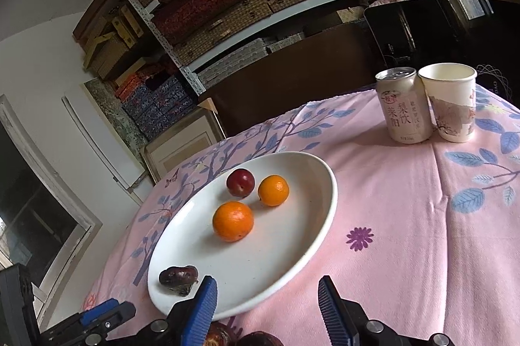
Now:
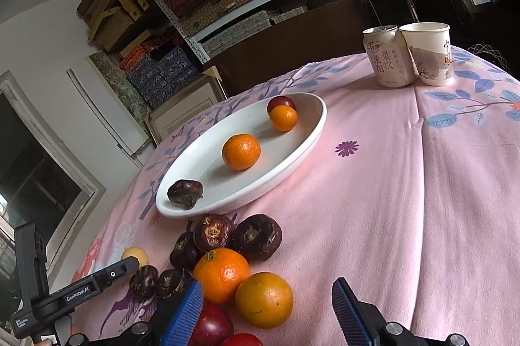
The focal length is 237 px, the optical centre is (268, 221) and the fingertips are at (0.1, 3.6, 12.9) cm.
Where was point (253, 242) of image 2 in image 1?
out of view
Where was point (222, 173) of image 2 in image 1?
[215, 241]
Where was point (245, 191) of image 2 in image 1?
[246, 303]
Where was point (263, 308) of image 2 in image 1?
out of view
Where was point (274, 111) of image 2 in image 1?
[264, 186]
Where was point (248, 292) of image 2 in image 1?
out of view
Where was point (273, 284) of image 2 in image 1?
out of view
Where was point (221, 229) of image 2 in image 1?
[220, 342]
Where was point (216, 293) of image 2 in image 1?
out of view
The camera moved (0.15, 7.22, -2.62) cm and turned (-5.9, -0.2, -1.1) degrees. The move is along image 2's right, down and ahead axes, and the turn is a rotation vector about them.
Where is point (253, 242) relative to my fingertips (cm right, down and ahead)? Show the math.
Match in image 1: out of view, so can't triangulate
Depth ≈ 18.2 cm
Right of the camera = (x - centre x) * depth / focal length = (253 - 268) * 18.2 / 237 = -1.2 cm
Down from the camera = (y - centre y) * depth / focal length = (242 - 221) * 18.2 / 237 = 1.6 cm
Offset = (right, down, depth) - fingertips = (-1.2, 1.6, 18.2) - (0.1, 3.6, 12.9) = (-1.3, -2.0, 5.3) cm
If I closed now, would that point be between the fingertips? no
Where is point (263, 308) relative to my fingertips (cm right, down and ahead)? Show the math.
Match in image 1: out of view, so can't triangulate
Depth ≈ 13.1 cm
Right of the camera ≈ -0.3 cm
Down from the camera ≈ 5.0 cm
Offset = (right, down, depth) - fingertips = (-0.3, 5.0, 13.1) - (0.1, 3.6, 12.9) = (-0.4, 1.4, 0.2) cm
If I closed now, would that point be between the fingertips? maybe
